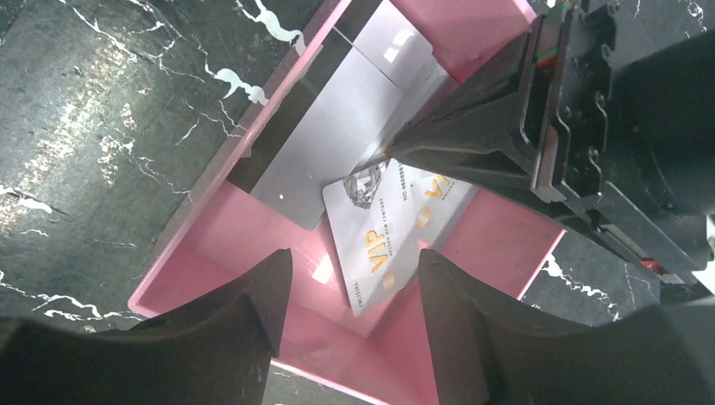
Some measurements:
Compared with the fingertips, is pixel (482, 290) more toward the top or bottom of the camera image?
Pixel (482, 290) is nearer the bottom of the camera image than the fingertips.
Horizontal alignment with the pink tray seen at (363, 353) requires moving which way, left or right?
That's right.
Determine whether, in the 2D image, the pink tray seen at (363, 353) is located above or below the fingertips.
The pink tray seen at (363, 353) appears below the fingertips in the 2D image.
